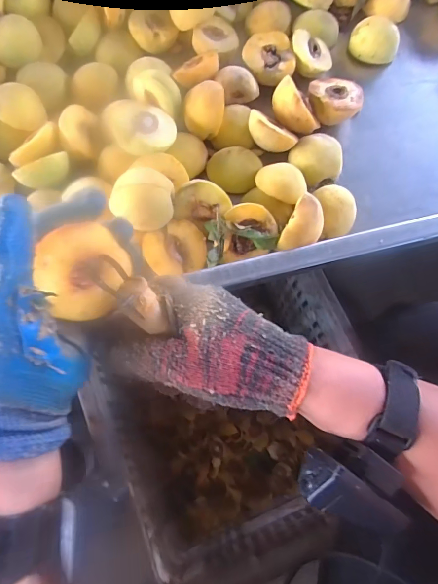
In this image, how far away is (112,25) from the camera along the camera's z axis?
487 mm

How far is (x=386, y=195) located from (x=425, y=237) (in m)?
0.099

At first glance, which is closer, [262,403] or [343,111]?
[262,403]

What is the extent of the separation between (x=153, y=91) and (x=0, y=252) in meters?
0.298

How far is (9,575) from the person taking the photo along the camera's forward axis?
0.657 ft

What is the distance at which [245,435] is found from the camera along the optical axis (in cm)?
67.3

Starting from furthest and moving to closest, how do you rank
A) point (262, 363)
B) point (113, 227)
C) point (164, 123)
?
point (164, 123)
point (113, 227)
point (262, 363)

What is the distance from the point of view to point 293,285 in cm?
61.0

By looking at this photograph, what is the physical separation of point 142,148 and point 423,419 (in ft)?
1.101

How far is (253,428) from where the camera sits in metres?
0.677

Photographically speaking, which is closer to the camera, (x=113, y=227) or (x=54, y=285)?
(x=54, y=285)

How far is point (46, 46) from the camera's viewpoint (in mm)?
479

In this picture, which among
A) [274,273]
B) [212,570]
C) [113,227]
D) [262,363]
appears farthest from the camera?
[212,570]

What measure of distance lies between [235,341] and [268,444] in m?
0.502

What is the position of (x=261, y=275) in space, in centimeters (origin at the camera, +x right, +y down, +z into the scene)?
(3.8, -1.4, 34.6)

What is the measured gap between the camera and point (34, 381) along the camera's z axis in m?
0.218

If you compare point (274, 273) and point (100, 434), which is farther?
point (100, 434)

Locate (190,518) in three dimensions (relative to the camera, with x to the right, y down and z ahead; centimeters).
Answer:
(-4.8, 38.0, 64.6)

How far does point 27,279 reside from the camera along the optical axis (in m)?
0.216

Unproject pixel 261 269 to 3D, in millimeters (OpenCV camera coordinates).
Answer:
(38, -20, 345)

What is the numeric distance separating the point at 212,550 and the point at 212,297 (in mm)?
448

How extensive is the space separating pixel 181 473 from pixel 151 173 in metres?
0.518

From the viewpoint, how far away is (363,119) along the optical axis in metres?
0.475
